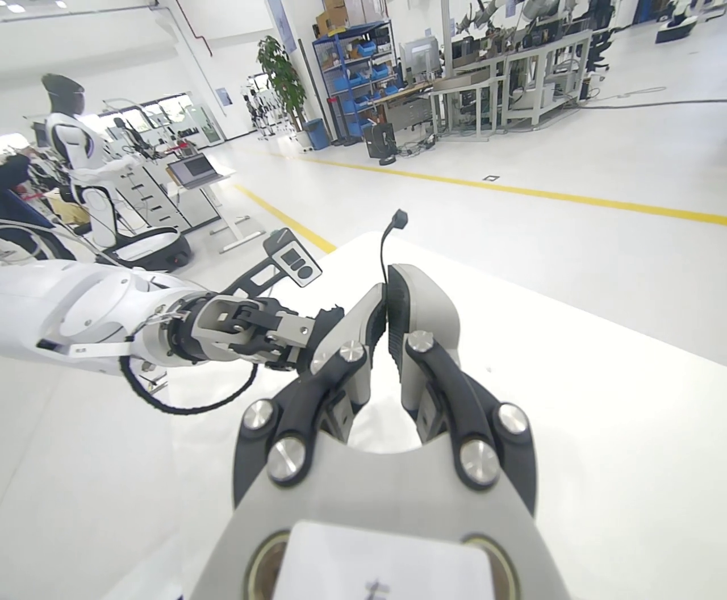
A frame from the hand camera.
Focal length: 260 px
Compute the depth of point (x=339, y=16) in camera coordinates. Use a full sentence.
Point (x=339, y=16) is at a depth of 3.767 m.
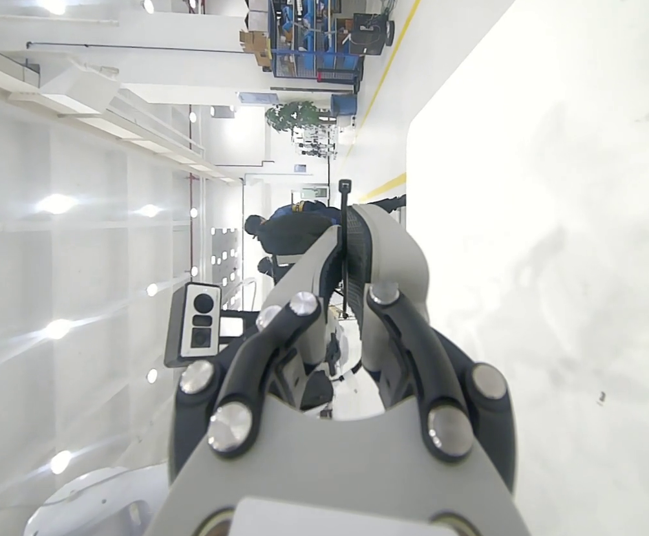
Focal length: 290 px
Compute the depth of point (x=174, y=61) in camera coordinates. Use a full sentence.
Point (x=174, y=61) is at a depth of 4.242 m.
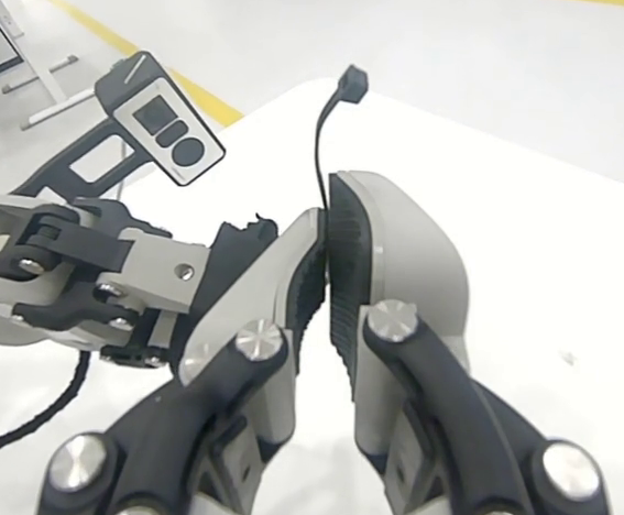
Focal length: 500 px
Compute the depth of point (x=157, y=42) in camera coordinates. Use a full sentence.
Point (x=157, y=42) is at a depth of 3.008 m.
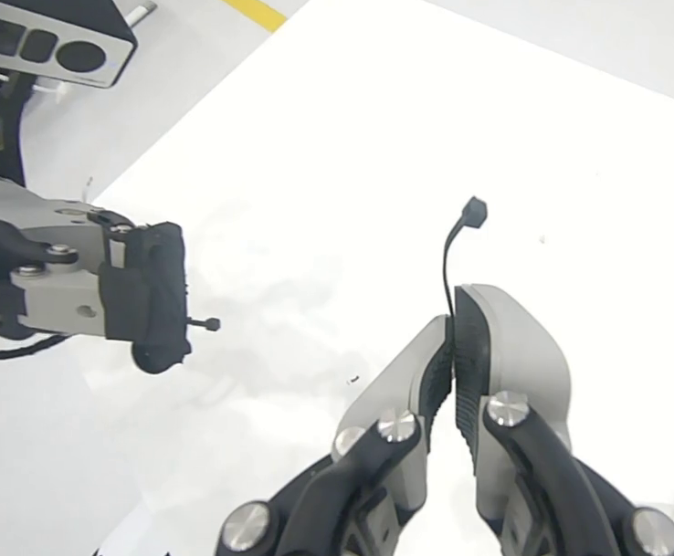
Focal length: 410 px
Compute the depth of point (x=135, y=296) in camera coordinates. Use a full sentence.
Point (x=135, y=296) is at a depth of 0.180 m.
